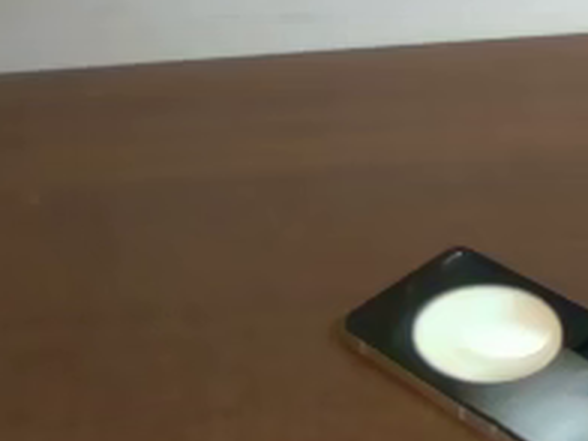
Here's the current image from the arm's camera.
Range to the phone at (580, 400)?
Depth: 0.330 m.
Range to point (424, 370)?
Depth: 0.355 m.
Range to point (586, 250)?
Depth: 0.411 m.
Range to point (43, 103)?
Depth: 0.606 m.
